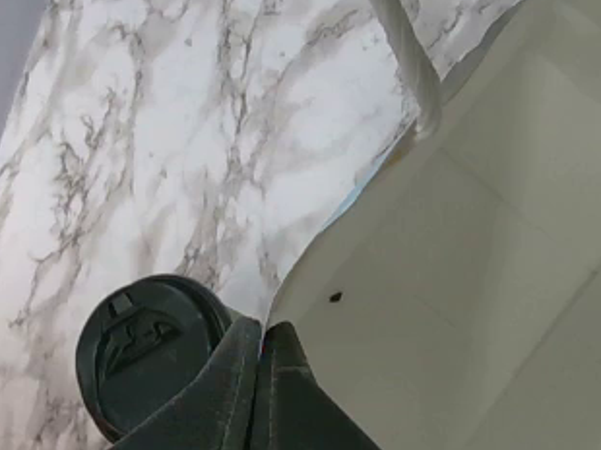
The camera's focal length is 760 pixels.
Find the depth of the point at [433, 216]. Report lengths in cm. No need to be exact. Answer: 39
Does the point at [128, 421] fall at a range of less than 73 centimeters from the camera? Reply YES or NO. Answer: YES
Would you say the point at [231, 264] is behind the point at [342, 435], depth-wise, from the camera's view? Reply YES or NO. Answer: YES
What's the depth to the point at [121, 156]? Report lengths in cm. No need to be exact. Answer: 57
